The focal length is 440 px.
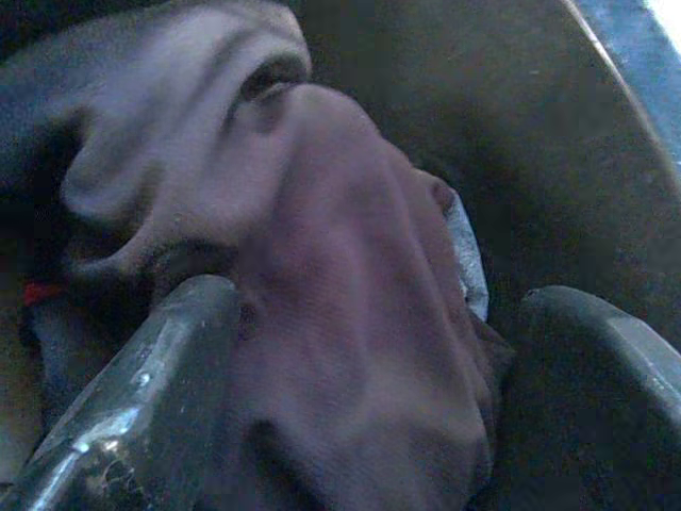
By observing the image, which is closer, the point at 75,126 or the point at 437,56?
the point at 75,126

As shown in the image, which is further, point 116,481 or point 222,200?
point 222,200

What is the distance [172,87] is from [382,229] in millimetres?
72

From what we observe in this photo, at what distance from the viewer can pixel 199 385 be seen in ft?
0.238

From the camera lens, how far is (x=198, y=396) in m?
0.072

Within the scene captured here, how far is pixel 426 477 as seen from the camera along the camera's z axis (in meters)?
0.126

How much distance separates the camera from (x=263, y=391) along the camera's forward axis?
9.9 cm

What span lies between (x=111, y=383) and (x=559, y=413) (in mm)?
82

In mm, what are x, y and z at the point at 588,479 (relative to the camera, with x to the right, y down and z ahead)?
(42, 39, 75)

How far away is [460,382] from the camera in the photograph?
5.50 inches

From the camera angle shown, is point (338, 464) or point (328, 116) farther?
point (328, 116)

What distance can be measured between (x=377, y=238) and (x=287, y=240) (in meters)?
0.033

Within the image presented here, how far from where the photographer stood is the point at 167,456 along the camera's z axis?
6.2 cm

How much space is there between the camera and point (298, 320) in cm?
11.4

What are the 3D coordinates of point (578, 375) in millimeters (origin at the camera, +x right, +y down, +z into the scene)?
(43, 22, 81)

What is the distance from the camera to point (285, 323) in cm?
11.2
